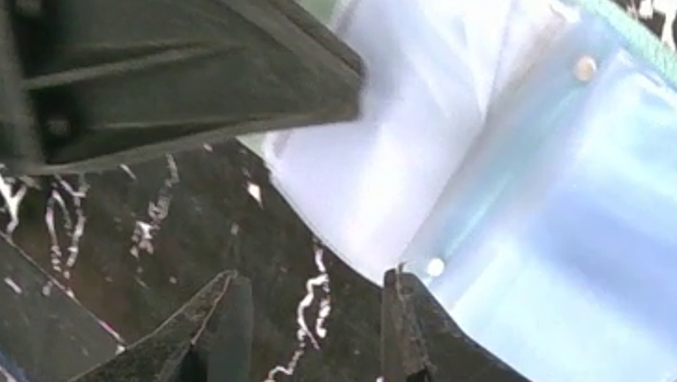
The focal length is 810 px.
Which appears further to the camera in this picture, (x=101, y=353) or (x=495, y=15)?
(x=101, y=353)

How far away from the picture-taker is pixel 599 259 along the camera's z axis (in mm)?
197

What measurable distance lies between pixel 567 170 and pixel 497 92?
0.089 feet

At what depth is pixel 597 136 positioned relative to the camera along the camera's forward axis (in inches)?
7.53

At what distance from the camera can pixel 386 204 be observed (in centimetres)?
22.9

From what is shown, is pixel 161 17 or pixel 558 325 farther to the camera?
pixel 558 325

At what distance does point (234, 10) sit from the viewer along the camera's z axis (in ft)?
0.608

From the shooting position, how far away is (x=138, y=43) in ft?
0.611

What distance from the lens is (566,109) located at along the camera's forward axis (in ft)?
0.642

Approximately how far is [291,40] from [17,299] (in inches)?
10.07

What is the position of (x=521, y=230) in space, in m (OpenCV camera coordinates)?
(0.048, 0.010, 0.209)

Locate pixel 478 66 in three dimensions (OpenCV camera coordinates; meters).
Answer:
(0.036, -0.032, 0.208)

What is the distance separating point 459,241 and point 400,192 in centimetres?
2.1

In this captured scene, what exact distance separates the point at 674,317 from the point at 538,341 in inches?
1.48

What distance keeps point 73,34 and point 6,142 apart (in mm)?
29

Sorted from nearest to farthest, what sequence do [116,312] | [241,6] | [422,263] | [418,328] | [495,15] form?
[418,328]
[241,6]
[495,15]
[422,263]
[116,312]

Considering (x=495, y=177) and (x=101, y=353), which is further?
(x=101, y=353)

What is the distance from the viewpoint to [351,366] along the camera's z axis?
0.265 metres

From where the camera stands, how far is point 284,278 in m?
0.276

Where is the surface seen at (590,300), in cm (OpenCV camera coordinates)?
(6.3, 2.8, 20.2)

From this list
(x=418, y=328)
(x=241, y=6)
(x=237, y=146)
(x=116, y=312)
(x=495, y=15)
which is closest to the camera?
(x=418, y=328)

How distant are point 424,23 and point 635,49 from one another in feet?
0.176

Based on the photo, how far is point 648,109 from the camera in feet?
0.603
